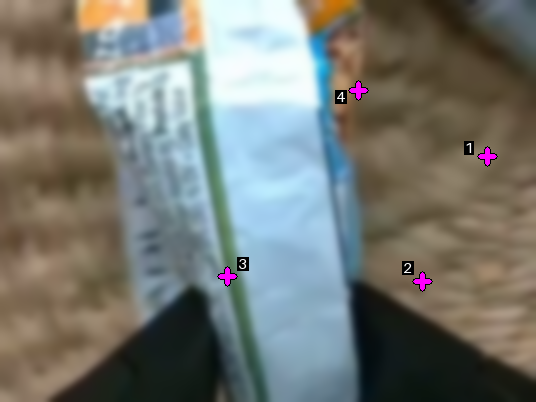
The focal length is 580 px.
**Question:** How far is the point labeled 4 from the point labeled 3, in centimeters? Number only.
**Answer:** 4.6

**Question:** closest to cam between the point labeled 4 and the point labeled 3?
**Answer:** point labeled 3

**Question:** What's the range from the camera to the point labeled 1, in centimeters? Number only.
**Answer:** 11.8

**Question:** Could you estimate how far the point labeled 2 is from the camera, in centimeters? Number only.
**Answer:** 12.4

